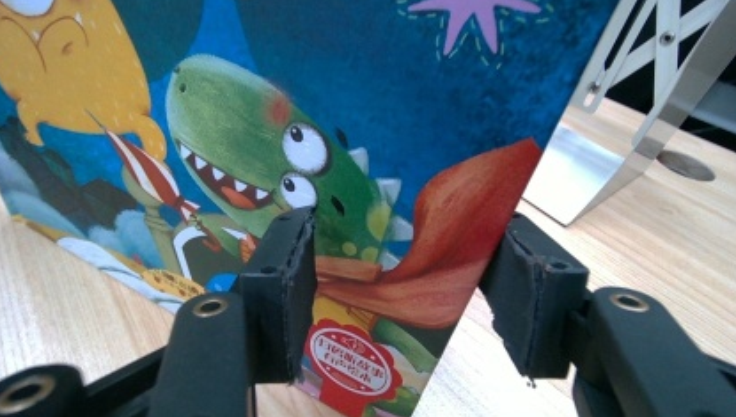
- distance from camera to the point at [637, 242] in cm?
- Around 25.7 centimetres.
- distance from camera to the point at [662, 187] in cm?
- Around 31.5 centimetres.
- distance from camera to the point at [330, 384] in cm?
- Around 13.7 centimetres.
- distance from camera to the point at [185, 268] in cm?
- Around 15.4 centimetres.
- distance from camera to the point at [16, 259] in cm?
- Around 18.0 centimetres.
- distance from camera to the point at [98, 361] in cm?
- Around 15.1 centimetres.
